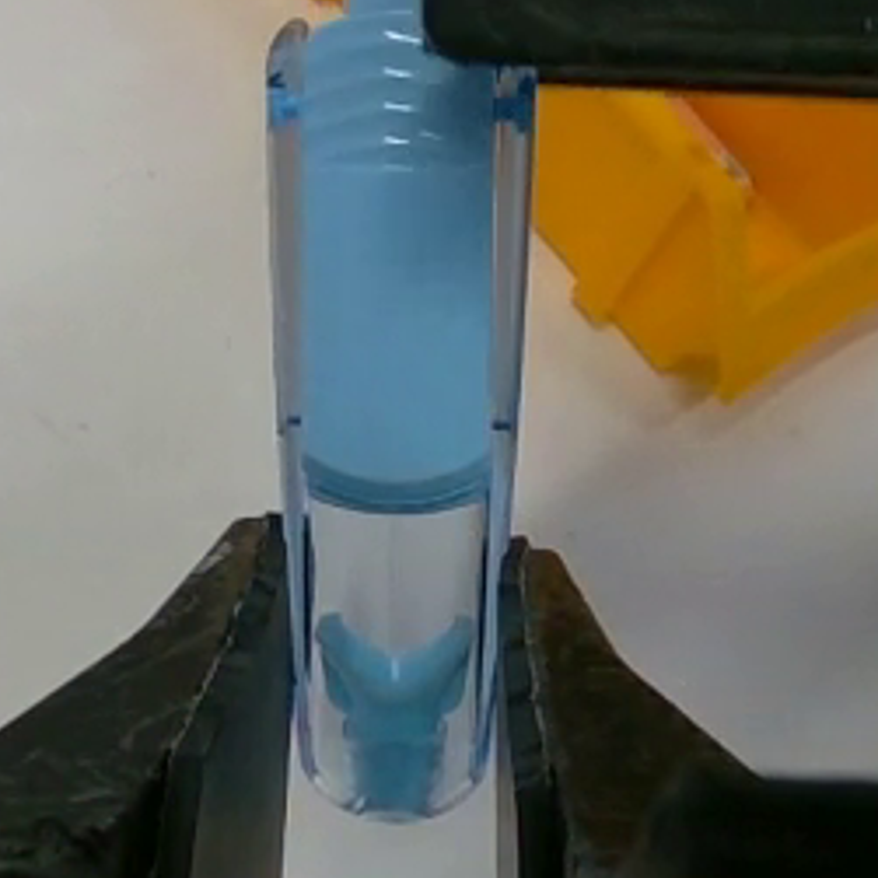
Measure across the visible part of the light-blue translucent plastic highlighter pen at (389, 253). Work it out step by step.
Actual span ≈ 2.5 cm
Edges: (274, 253), (526, 253)
Span in pixels = 526 − 274 = 252 px
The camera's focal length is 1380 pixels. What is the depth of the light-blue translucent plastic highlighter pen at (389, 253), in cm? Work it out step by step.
Distance = focal length × actual span / span in pixels = 1380 × 2.5 / 252 = 13.7 cm
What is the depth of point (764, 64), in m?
0.107
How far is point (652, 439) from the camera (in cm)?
43.4
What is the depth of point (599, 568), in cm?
39.9
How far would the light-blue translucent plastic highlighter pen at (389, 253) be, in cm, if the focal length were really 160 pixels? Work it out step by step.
Distance = focal length × actual span / span in pixels = 160 × 2.5 / 252 = 1.6 cm
